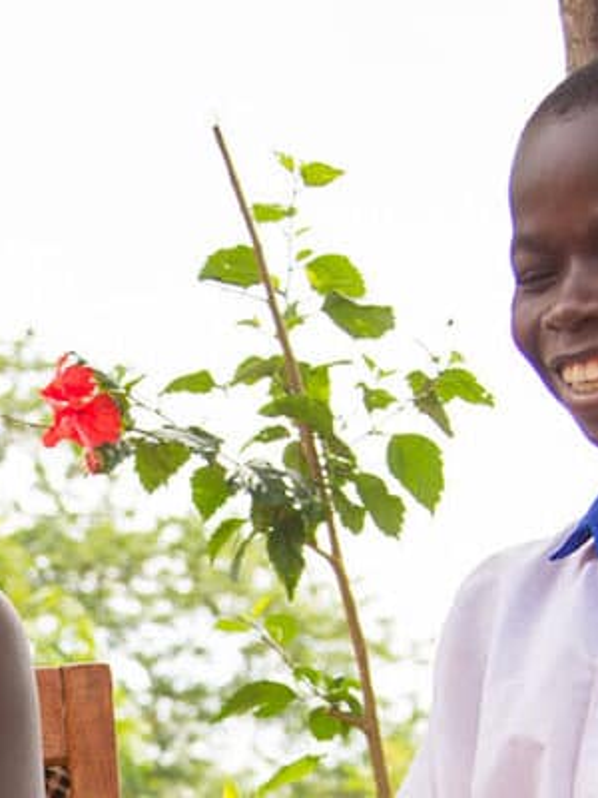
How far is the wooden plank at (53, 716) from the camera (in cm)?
160.5
